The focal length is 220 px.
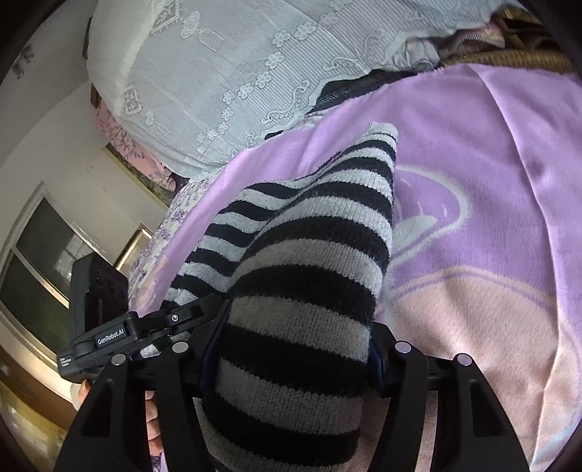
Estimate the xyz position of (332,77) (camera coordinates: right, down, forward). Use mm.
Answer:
(88, -373, 386)

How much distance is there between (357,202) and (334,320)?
5.6cm

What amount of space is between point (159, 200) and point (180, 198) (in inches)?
33.61

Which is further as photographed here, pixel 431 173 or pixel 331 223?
pixel 431 173

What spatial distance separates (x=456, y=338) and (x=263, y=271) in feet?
0.306

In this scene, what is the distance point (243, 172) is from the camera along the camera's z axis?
416 mm

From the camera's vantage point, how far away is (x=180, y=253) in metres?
0.401

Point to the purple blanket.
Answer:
(491, 163)

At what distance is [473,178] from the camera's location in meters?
0.110

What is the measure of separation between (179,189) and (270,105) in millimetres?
1096

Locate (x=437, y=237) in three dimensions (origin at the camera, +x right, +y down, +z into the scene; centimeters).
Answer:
(8.5, -0.5, 11.2)

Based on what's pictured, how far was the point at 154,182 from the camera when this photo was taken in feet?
4.446

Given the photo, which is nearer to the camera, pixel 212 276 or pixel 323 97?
pixel 212 276

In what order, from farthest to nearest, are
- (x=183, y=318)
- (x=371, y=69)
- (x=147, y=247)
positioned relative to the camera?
1. (x=147, y=247)
2. (x=371, y=69)
3. (x=183, y=318)

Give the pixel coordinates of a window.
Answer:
[40, 261]

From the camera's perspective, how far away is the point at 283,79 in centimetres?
42.8

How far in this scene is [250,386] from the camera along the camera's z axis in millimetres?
68

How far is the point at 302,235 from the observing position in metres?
0.096

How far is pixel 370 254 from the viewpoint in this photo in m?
0.091
